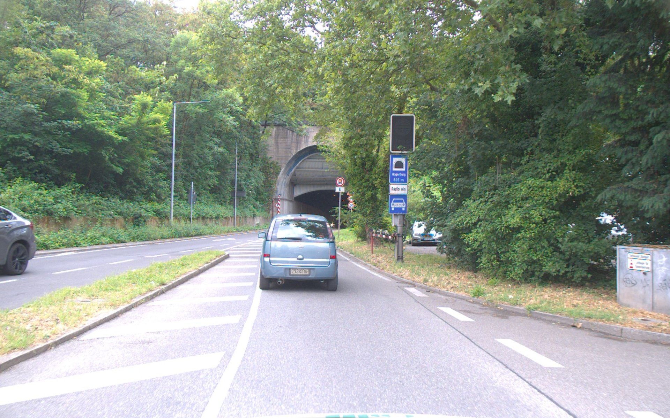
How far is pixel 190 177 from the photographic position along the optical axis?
45396 mm

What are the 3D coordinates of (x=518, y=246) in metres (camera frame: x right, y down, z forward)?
(3.90, 0.85, 12.34)

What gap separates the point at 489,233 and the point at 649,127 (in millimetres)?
3924

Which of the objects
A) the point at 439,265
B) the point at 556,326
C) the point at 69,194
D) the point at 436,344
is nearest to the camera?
the point at 436,344

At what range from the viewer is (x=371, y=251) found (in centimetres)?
2309

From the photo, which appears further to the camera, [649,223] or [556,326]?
[649,223]

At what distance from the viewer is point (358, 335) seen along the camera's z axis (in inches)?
298

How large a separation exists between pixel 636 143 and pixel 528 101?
3.26 meters

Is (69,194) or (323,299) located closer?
(323,299)

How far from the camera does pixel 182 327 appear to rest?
7.65m

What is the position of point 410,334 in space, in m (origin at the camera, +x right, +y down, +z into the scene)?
(0.95, 1.67, 7.65)

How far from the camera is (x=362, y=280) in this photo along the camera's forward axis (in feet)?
47.8

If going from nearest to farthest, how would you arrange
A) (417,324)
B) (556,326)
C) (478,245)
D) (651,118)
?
(417,324), (556,326), (651,118), (478,245)

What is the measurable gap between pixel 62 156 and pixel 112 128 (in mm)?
3003

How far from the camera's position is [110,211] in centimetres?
2894

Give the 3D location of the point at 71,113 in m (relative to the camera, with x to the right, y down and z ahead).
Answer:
(-13.18, -4.31, 27.59)

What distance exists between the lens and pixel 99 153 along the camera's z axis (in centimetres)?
2830

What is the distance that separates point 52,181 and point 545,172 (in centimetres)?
2353

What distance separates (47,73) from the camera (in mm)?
24869

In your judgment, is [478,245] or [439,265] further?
[439,265]

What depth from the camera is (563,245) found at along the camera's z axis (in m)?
11.4

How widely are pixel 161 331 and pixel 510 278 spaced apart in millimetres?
8586

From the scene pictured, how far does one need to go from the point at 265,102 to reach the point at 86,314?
17.6 m
